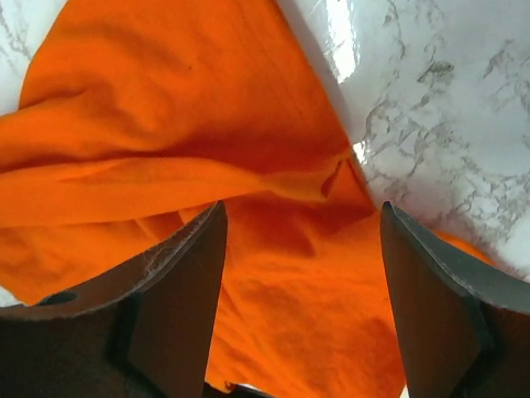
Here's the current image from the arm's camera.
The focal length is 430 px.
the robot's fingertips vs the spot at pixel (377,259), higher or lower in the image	higher
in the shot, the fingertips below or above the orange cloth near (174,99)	below
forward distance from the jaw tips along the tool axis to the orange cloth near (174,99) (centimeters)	7.2
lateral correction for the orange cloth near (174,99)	left
